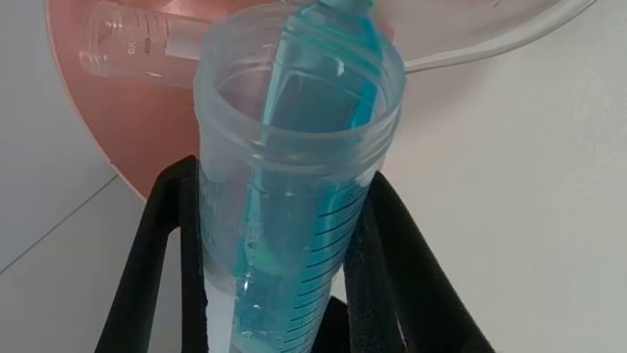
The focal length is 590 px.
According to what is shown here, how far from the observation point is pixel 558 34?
0.217m

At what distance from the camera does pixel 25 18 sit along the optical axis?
0.979ft

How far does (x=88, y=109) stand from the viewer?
0.262 meters

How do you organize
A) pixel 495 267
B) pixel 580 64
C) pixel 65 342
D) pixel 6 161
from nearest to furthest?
pixel 580 64 < pixel 495 267 < pixel 6 161 < pixel 65 342

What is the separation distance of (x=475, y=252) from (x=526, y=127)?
0.077 m

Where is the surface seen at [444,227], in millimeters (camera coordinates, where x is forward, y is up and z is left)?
(298, -25, -62)

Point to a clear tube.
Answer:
(137, 41)

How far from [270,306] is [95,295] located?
1.341 ft

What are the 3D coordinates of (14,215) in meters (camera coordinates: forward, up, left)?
(0.355, -0.025, 0.194)

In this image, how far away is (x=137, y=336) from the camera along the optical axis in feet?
0.265

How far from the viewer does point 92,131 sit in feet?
0.871

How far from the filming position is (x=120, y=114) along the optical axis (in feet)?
0.892

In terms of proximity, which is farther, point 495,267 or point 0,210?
point 0,210

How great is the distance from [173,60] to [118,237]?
0.262 meters

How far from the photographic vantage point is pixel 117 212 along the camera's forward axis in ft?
1.510

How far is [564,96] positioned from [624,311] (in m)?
0.105

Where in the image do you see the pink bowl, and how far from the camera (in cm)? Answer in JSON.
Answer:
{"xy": [117, 119], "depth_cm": 27.2}

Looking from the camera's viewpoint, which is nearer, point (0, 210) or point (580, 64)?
point (580, 64)

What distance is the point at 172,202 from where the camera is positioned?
11.4cm

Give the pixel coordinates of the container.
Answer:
(491, 10)
